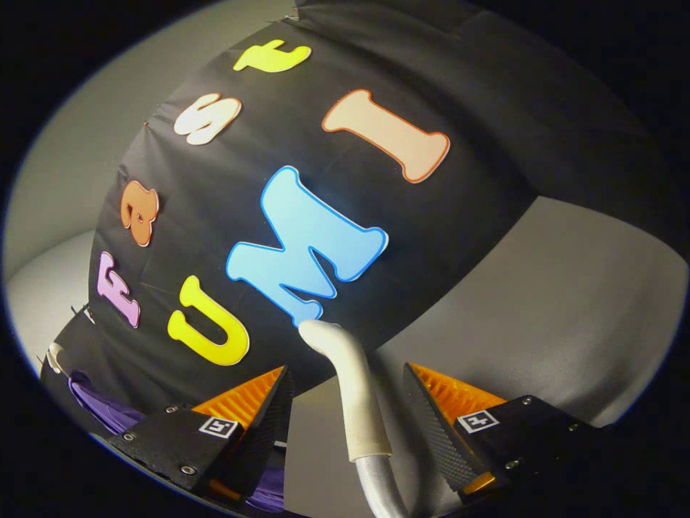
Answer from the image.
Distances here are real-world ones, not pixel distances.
### Judging from the image, how far is the spot at pixel (310, 277) from the spot at pixel (310, 93)? Roughly is fine.
50 cm

### Judging from the image, how far is the spot at pixel (314, 92) from the spot at pixel (238, 417)? Roughly is fine.
63 cm

### Judging from the image, how far is the spot at pixel (214, 298) from the spot at pixel (151, 344)? Roughly is fine.
50 cm

### the spot at pixel (214, 298) further than 82 cm from cam
(yes/no)
no

### Depth of the spot at pixel (314, 92) from the viewer? Roughly is fine.
41 cm

### How far does the spot at pixel (151, 344) lie from the point of view of this shot? Roughly is fine.
64 cm

### Estimate depth: the spot at pixel (269, 182). Roughly is fine.
48 cm

### Find the difference in distance from the camera, the spot at pixel (310, 277) versus the spot at pixel (238, 417). Roughly is fine.
44 cm

